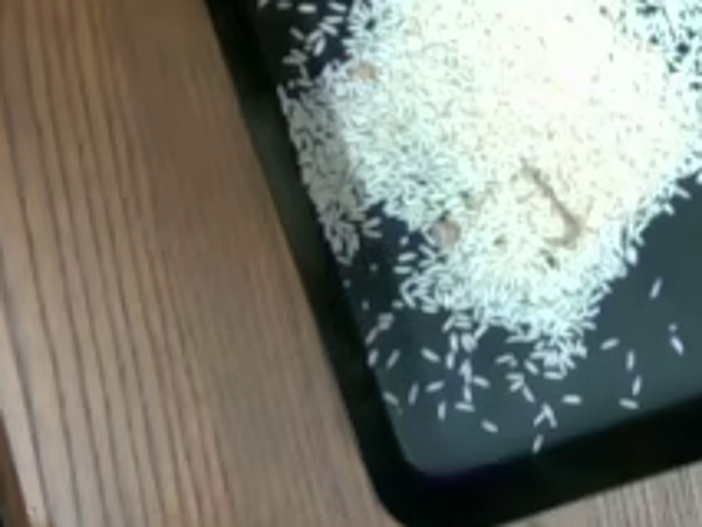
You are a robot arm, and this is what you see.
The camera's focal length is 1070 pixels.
The scene depth at the surface at <604, 54> is 36.8 centimetres.
As far as I can tell, the surface at <486, 268> is 37.4 centimetres from the camera.
Seen from the camera, the surface at <568, 153> lies at a depth of 37.0 centimetres.
Along the camera's viewing axis, the surface at <110, 485> is 38.7 centimetres out.
Straight-line distance, the surface at <110, 485> to the surface at <568, 153>: 20.2 centimetres.
